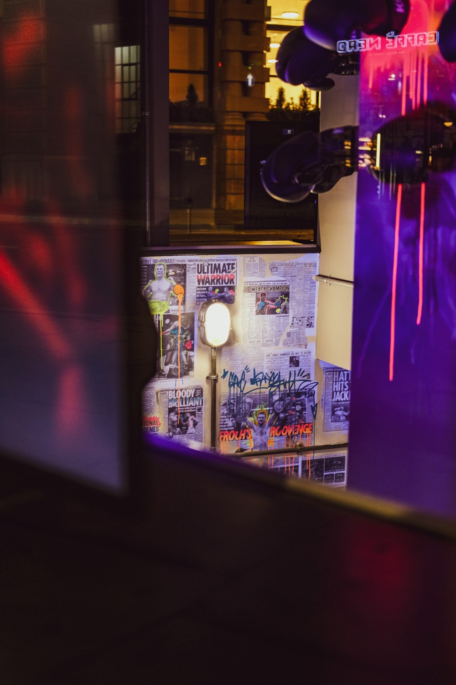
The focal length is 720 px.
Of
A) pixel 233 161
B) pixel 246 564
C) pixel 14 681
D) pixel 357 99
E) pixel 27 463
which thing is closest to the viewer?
pixel 14 681

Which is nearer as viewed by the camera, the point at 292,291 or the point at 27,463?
the point at 27,463

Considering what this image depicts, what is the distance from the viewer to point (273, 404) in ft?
13.4

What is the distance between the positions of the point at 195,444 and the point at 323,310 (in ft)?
3.41

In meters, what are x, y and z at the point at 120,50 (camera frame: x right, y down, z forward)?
(-0.51, -1.38, 3.40)

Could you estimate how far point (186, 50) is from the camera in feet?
11.3

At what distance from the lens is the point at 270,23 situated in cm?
304

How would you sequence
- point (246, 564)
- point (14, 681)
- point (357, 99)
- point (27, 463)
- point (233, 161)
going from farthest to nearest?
point (233, 161)
point (357, 99)
point (27, 463)
point (246, 564)
point (14, 681)

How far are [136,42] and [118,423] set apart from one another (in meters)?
1.80

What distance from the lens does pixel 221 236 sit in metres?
3.80

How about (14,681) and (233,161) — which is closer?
(14,681)

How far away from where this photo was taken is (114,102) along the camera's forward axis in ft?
11.0

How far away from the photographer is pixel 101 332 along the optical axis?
9.89 feet

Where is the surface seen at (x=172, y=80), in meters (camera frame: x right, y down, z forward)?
(-0.27, -1.26, 3.46)

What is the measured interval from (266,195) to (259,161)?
0.17 m

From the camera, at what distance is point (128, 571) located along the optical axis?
166 cm

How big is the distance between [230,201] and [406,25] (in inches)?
54.9

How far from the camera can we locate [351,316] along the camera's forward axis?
11.6ft

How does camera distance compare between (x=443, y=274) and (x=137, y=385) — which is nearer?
(x=443, y=274)

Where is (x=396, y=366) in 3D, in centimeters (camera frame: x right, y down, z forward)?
(70, 10, 297)

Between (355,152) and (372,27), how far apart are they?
0.60 metres

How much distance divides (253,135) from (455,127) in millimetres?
1231

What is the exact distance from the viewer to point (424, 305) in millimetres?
2779
